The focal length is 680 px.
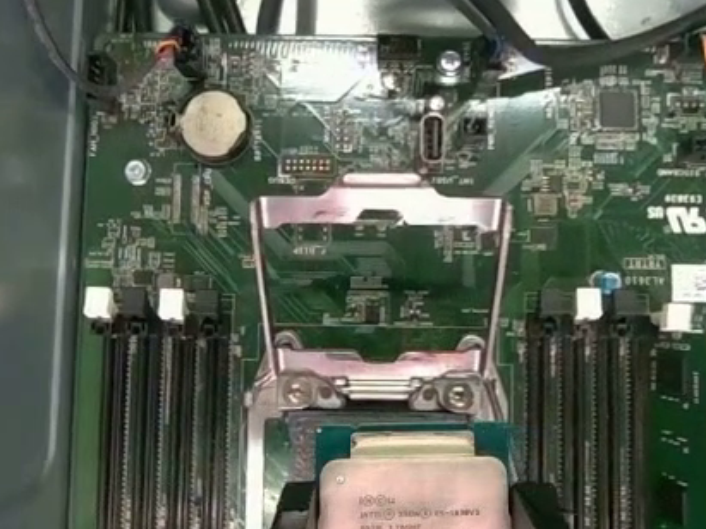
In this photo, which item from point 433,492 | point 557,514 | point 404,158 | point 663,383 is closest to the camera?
point 557,514

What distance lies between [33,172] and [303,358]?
9.0 centimetres

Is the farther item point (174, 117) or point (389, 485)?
point (174, 117)

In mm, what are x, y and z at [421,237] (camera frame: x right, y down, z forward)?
(21, -8, 204)

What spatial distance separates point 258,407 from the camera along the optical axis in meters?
0.200

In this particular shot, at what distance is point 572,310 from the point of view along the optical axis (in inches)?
7.32

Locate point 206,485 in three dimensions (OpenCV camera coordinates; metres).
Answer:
(-0.042, 0.064, 0.201)

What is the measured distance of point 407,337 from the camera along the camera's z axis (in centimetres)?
20.3

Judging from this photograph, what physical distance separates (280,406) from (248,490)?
0.026 meters

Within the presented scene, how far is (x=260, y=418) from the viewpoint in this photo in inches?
7.88

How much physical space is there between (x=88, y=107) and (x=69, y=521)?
0.405 feet

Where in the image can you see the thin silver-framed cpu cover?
(421,205)

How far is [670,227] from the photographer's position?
0.663 ft

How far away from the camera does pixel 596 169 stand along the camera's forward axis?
0.204m

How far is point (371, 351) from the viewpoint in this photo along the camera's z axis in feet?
0.665

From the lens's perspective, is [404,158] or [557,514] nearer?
[557,514]

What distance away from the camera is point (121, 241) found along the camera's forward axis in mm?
207

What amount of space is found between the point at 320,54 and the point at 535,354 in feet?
0.367
